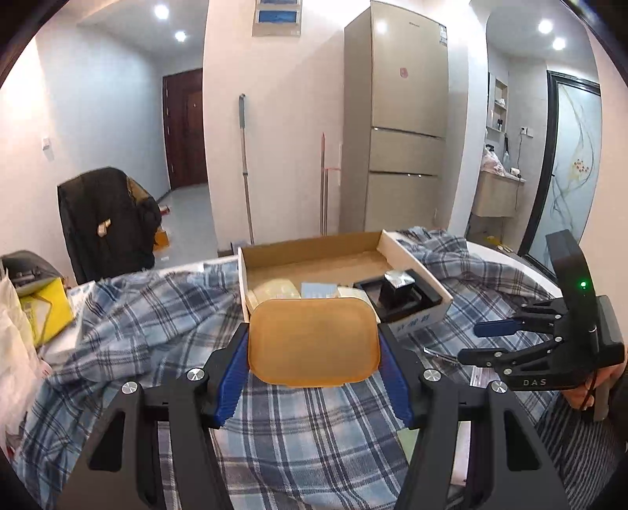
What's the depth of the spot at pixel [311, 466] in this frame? Estimated at 14.2 cm.
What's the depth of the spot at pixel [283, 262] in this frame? Estimated at 36.9 cm.
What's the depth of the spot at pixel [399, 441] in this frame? Estimated at 15.7 cm.
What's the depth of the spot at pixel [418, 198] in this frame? Estimated at 136.2 cm.
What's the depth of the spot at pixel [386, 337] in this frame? Estimated at 10.1 cm.
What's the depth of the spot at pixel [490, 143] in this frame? Estimated at 169.2 cm.
